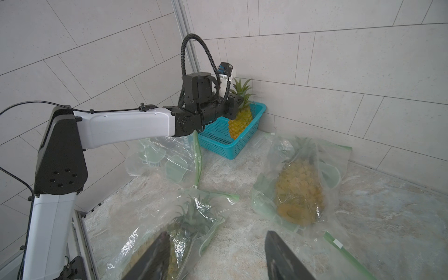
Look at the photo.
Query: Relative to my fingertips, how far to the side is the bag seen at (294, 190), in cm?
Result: Right: 17.2 cm.
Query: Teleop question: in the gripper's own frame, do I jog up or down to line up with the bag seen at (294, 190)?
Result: Down.
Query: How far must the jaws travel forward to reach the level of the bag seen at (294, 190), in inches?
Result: 8.5 in.
